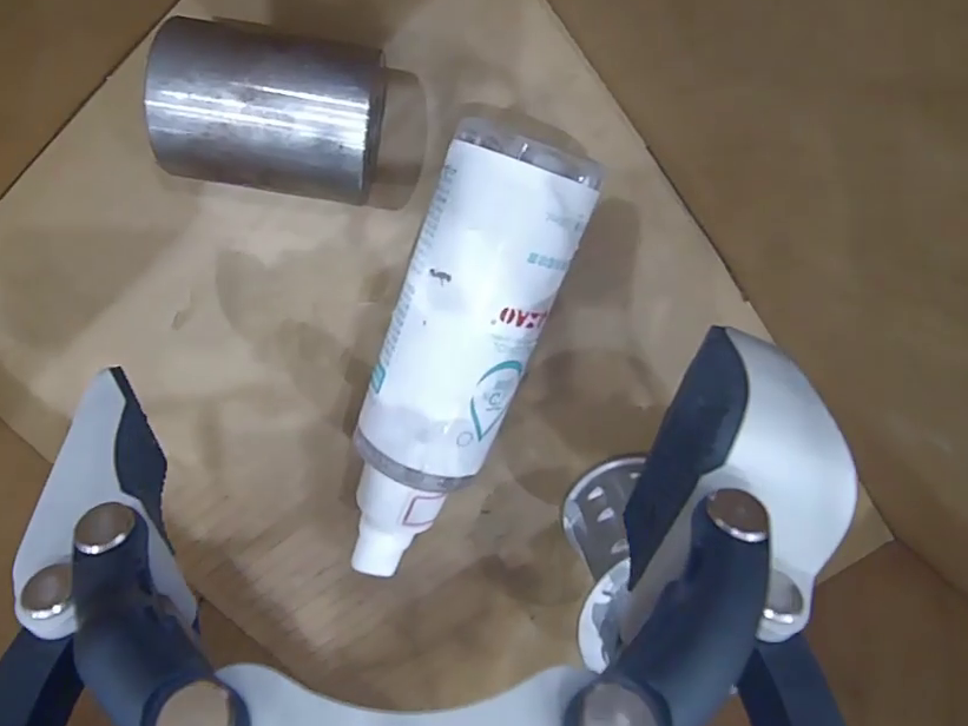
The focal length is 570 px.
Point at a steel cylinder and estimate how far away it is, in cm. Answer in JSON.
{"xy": [264, 120], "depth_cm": 12.9}
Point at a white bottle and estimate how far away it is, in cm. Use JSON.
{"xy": [480, 305], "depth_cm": 13.8}
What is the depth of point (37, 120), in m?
0.148
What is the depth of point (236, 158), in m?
0.135
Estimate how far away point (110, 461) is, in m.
0.093
